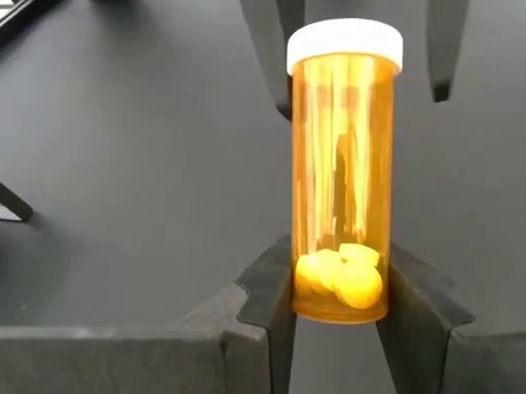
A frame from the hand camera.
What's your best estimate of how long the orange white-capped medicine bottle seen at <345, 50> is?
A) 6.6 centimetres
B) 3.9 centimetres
A) 6.6 centimetres
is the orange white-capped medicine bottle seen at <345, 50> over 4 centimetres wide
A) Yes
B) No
B) No
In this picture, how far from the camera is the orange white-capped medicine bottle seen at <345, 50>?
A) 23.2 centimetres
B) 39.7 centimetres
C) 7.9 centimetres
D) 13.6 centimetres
C) 7.9 centimetres
